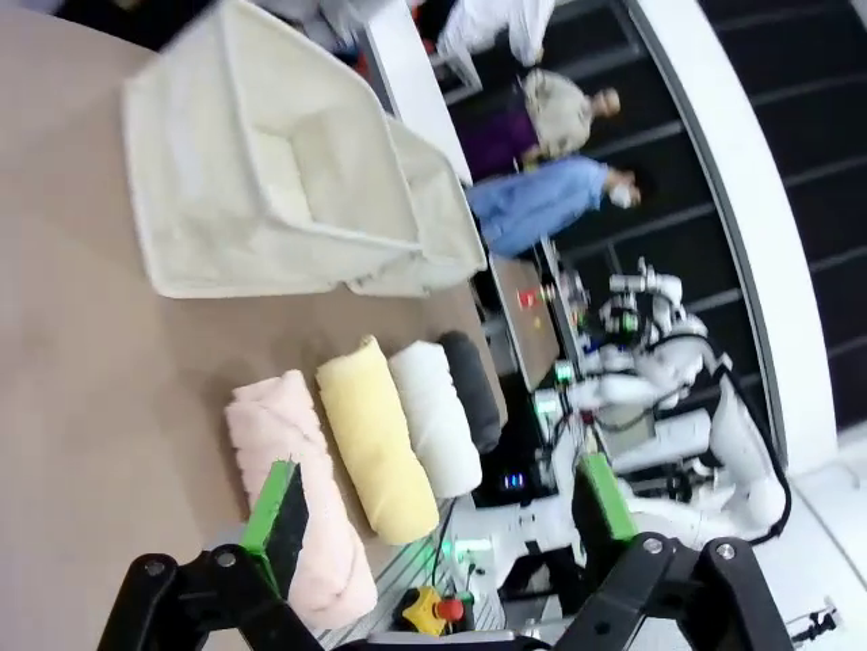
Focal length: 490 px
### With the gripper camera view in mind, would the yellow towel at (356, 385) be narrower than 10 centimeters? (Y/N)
Y

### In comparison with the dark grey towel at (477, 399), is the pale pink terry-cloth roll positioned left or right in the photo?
Left

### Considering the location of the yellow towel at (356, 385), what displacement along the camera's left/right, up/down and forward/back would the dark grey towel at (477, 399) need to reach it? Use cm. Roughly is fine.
Left by 15 centimeters, up by 6 centimeters, back by 31 centimeters

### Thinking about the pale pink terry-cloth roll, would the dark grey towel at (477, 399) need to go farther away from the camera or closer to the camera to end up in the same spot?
Closer

